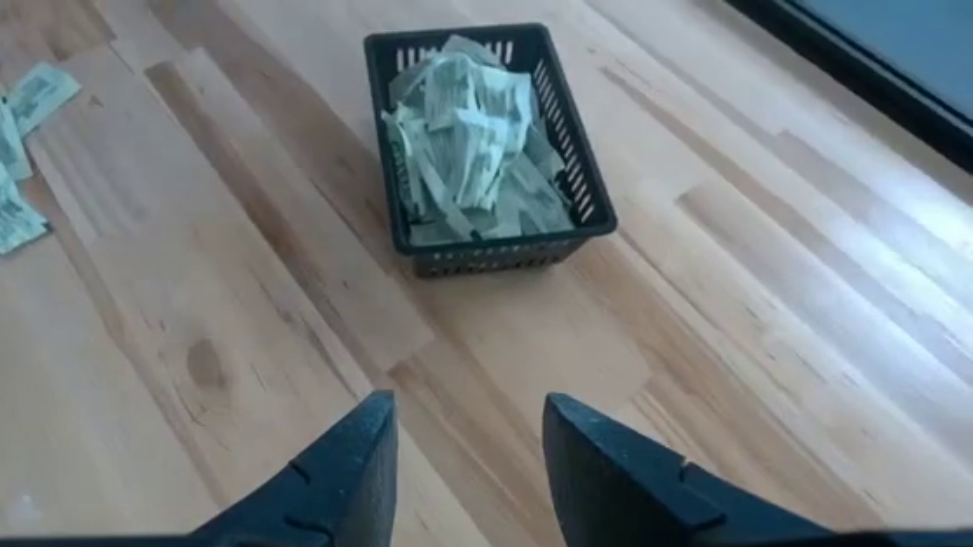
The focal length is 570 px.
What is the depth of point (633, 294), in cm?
32.8
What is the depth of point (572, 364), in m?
0.31
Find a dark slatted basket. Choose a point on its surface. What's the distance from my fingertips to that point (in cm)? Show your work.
Where the fingertips would meet: pixel (479, 412), depth ≈ 10.9 cm
Dark slatted basket: pixel (521, 44), depth ≈ 34.3 cm
Forward = object depth - fingertip depth = 34.3 - 10.9 = 23.4 cm
Right of the fingertips ≈ 4.8 cm
Down from the fingertips ≈ -18.2 cm
Total distance = √(forward² + right² + down²) = √(23.4² + 4.8² + (-18.2)²) = 30.0 cm
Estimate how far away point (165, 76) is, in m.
0.39
